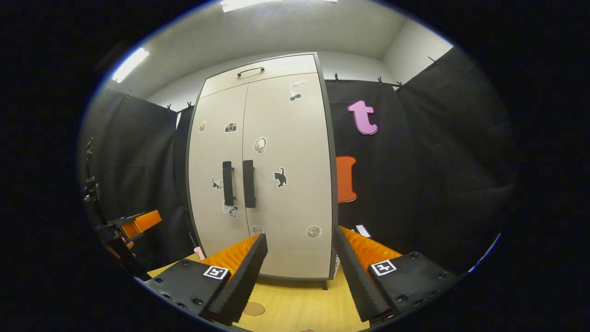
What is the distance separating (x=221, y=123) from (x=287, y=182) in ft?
1.143

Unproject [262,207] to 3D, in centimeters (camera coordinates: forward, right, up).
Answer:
(43.0, -10.1, -13.1)

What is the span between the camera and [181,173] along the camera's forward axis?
90.0 centimetres

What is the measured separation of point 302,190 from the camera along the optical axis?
413mm

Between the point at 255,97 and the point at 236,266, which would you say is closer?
the point at 236,266

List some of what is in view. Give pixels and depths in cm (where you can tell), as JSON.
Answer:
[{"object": "light wooden floor", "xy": [295, 304]}, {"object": "cabinet", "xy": [295, 207], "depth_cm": 41.4}]

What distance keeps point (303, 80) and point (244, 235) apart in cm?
64.0

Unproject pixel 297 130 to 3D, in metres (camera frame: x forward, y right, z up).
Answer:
(0.424, 0.004, 0.132)

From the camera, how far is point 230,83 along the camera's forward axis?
49.0 centimetres

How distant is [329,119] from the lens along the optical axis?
16.57 inches

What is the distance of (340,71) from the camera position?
973 millimetres

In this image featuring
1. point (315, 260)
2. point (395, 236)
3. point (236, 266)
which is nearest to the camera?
point (236, 266)

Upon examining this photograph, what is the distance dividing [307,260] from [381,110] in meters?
1.090

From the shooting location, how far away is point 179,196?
2.965ft

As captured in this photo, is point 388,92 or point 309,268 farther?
point 388,92

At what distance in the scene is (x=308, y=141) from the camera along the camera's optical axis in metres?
0.419

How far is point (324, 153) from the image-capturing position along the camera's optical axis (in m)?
0.412

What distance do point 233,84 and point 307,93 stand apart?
32.9 centimetres
